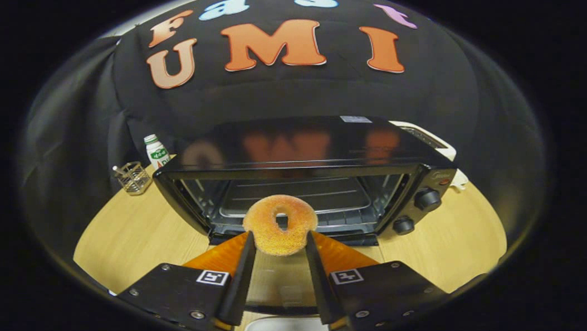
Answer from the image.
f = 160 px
Tell me: the pale wooden desk at 142,237 or pixel 296,242, which is nearer the camera? Answer: pixel 296,242
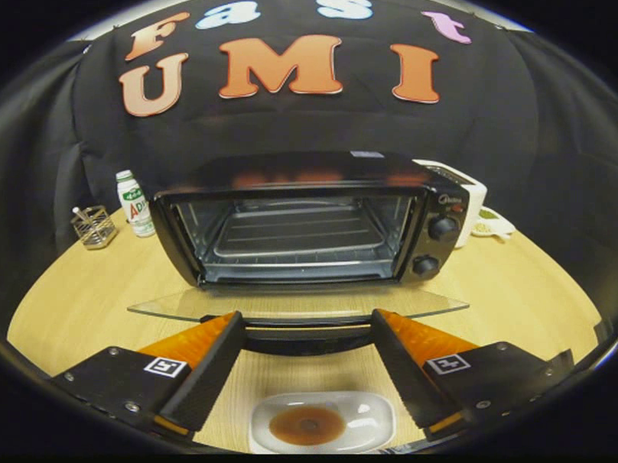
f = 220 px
Tell me: pixel 442,209 or the small white bottle at 136,204, which is nearer the camera? Answer: pixel 442,209
